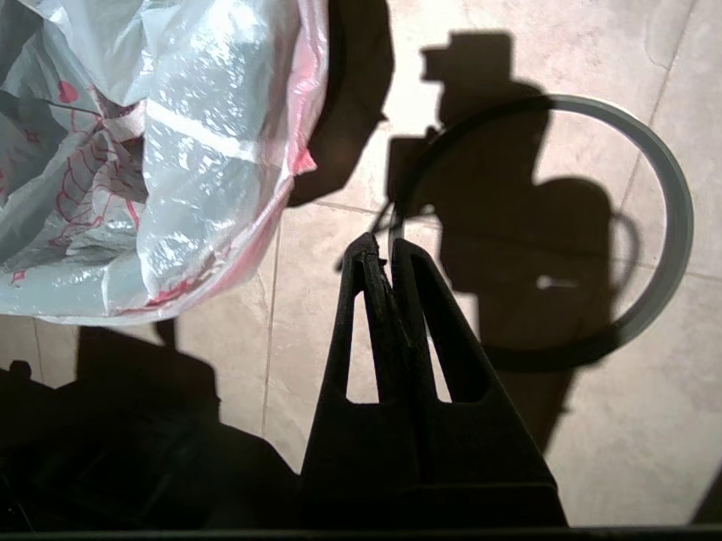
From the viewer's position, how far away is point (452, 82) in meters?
0.412

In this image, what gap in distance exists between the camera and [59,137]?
0.331m

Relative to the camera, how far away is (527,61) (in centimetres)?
39.6

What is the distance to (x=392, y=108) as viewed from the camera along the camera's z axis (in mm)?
428

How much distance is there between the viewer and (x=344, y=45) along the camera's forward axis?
1.369 ft

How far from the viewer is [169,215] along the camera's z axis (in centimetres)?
19.4

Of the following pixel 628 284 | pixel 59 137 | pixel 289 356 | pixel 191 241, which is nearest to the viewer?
pixel 191 241

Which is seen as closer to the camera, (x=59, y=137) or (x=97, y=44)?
(x=97, y=44)

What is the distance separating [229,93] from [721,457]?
571 millimetres

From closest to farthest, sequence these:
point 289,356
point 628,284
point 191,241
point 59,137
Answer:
point 191,241, point 59,137, point 628,284, point 289,356

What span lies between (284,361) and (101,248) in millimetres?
326

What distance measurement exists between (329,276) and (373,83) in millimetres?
188

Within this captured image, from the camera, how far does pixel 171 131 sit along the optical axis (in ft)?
0.607

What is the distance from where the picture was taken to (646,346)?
0.461 m

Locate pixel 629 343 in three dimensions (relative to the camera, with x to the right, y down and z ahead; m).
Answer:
(0.254, 0.069, 0.463)

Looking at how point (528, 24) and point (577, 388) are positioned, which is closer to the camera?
point (528, 24)

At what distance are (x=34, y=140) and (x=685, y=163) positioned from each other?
19.27 inches

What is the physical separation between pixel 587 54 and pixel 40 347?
66.0 centimetres

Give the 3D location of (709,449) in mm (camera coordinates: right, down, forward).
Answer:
(348, 179, 487)

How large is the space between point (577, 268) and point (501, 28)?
218 mm

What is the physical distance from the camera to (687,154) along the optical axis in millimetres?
399

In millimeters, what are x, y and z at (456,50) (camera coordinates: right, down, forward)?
(79, -181, 403)

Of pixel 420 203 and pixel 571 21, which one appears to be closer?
pixel 571 21
